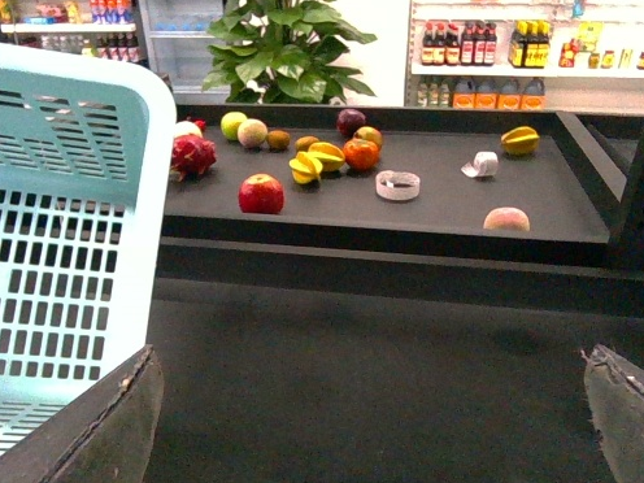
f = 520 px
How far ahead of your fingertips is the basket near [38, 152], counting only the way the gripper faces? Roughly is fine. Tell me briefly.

32 centimetres in the pointing direction.

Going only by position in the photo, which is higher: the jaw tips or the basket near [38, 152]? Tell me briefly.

The basket near [38, 152] is higher in the photo.

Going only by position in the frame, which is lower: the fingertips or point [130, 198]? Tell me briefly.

The fingertips are lower in the frame.

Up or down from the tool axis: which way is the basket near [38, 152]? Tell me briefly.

You'd move down.

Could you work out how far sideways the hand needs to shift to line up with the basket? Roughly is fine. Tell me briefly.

It comes to 24 centimetres left.

